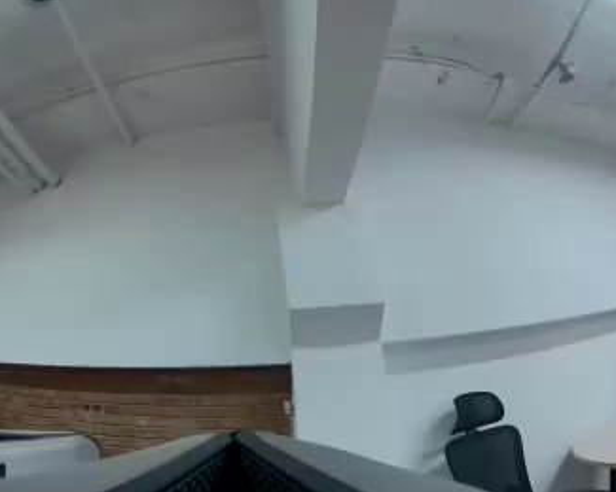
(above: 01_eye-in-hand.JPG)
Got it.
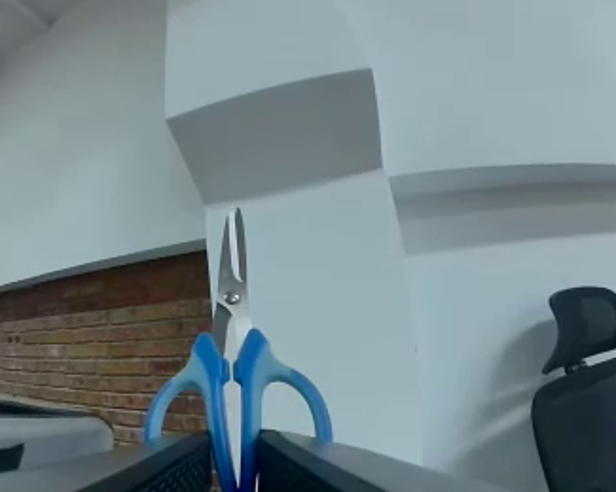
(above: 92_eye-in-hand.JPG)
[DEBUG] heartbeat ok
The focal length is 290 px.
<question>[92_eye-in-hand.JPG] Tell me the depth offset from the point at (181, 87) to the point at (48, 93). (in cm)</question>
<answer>39.1 centimeters</answer>
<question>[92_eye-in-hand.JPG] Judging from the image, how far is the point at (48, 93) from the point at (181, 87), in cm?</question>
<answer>106.2 centimeters</answer>
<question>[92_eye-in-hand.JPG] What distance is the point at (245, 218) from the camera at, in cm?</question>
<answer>62.8 centimeters</answer>
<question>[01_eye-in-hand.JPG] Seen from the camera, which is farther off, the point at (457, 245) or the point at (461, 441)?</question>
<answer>the point at (457, 245)</answer>
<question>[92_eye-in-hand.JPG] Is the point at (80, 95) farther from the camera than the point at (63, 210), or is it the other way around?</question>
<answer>the point at (80, 95)</answer>
